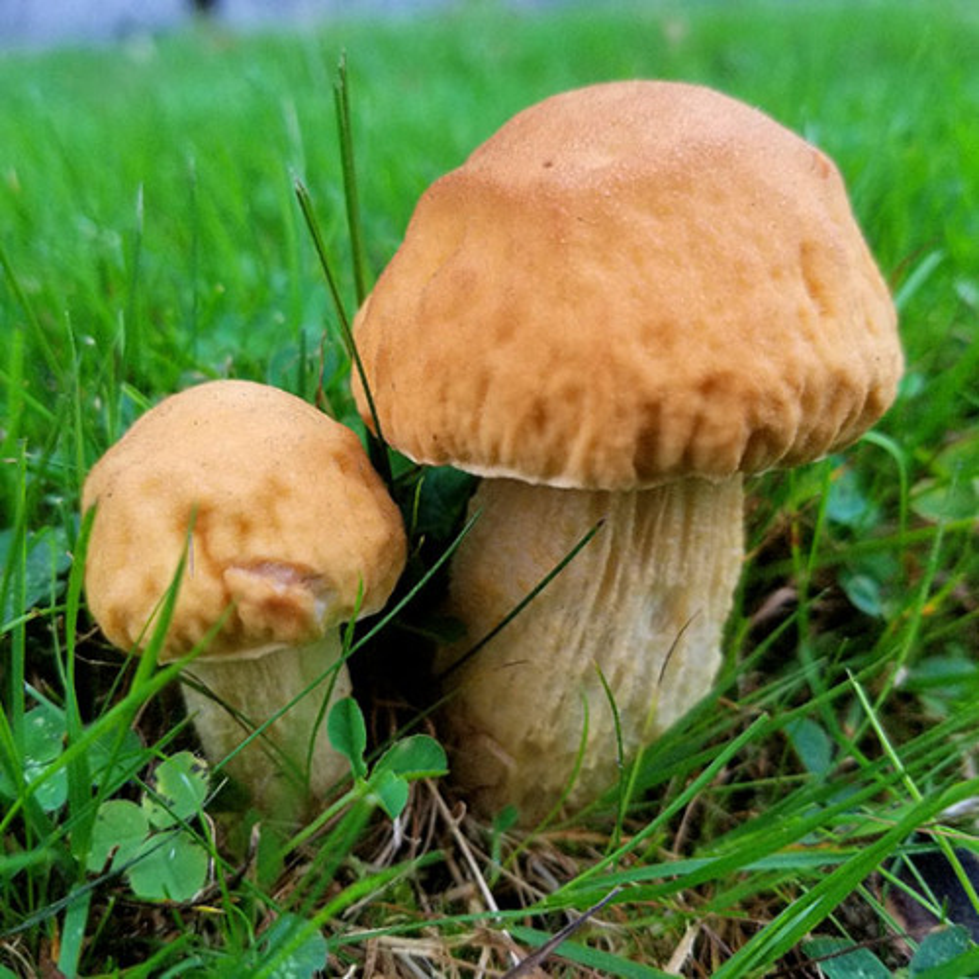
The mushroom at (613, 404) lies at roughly 7.8 inches from the camera.
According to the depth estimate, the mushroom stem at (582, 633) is 9.4 inches from the camera.
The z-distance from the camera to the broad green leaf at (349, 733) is 8.5 inches.
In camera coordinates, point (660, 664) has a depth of 9.5 inches.
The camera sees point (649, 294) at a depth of 7.8 inches.
